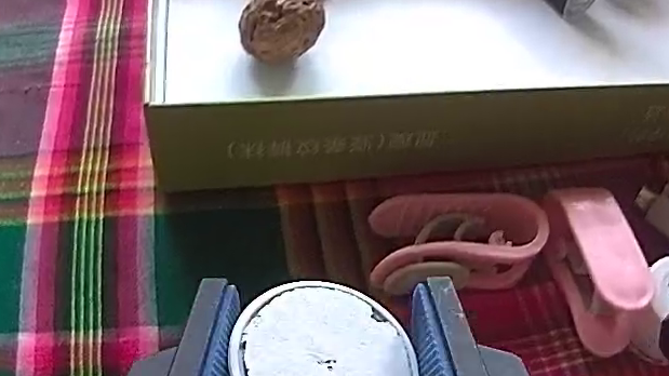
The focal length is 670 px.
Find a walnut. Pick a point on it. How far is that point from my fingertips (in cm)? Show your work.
Where the fingertips would meet: pixel (322, 301), depth ≈ 13.1 cm
Walnut: pixel (283, 19), depth ≈ 21.8 cm
Ahead = object depth - fingertip depth = 21.8 - 13.1 = 8.7 cm
Right of the fingertips ≈ -1.3 cm
Down from the fingertips ≈ -7.0 cm
Straight-line distance = √(ahead² + right² + down²) = √(8.7² + (-1.3)² + (-7.0)²) = 11.2 cm
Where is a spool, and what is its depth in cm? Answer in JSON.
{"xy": [320, 365], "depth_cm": 10.3}
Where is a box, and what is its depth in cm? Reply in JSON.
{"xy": [440, 63], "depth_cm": 24.2}
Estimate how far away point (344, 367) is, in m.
0.10
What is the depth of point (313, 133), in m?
0.18
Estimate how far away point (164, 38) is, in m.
0.23
